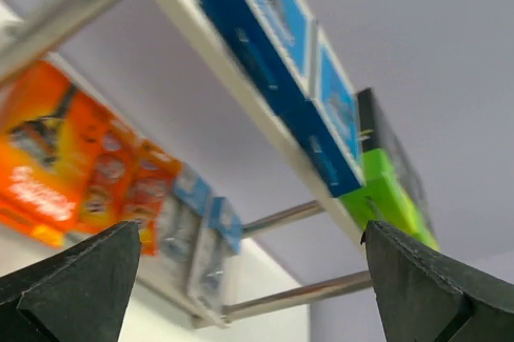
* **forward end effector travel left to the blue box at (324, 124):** 179 millimeters
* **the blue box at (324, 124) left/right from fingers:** right: 55 millimeters
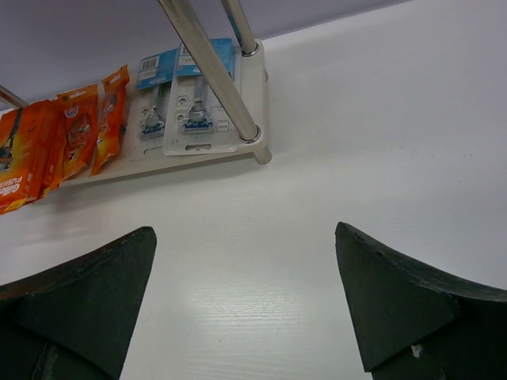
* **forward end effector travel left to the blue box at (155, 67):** 391 millimeters
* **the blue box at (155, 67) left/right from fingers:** left: 151 millimeters
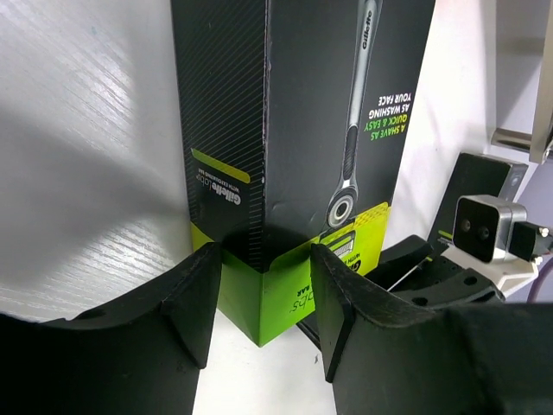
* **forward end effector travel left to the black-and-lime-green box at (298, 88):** 12 millimeters
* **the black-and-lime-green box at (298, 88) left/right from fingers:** right: 12 millimeters
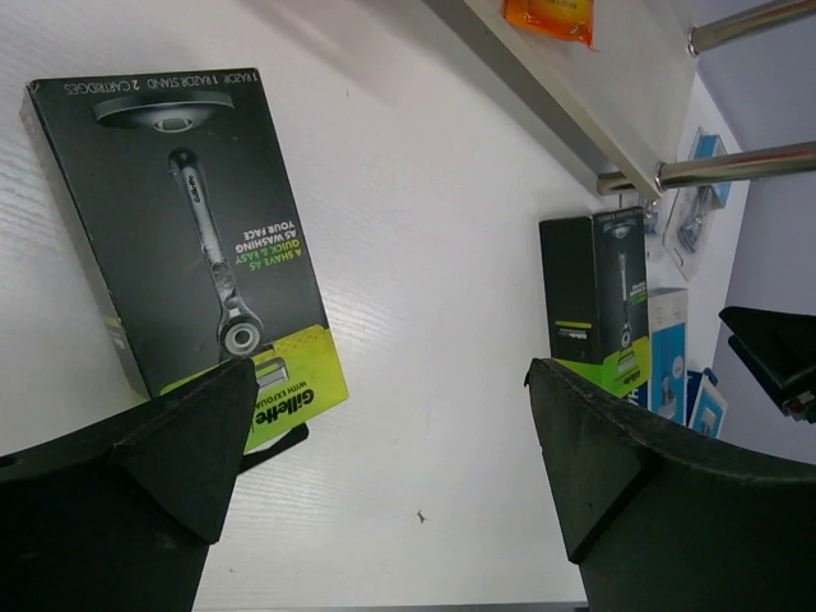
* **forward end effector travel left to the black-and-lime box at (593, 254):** 233 millimeters
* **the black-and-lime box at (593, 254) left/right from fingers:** right: 166 millimeters
